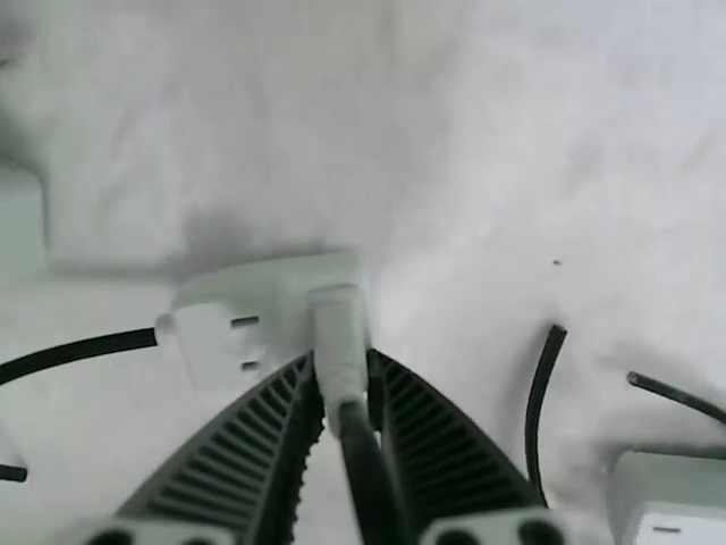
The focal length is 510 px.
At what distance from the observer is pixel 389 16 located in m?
0.103

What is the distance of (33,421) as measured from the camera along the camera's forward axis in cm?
17.0

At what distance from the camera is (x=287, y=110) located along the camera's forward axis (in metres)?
0.115

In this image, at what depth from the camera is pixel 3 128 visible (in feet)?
0.420

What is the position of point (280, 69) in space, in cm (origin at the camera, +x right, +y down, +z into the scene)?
(-1.8, -4.4, 11.2)

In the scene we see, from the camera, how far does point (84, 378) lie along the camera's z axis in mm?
157

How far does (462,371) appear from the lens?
0.461ft

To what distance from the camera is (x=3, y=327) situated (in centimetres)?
15.8

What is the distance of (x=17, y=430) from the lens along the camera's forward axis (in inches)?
6.84

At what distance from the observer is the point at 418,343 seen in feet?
0.456
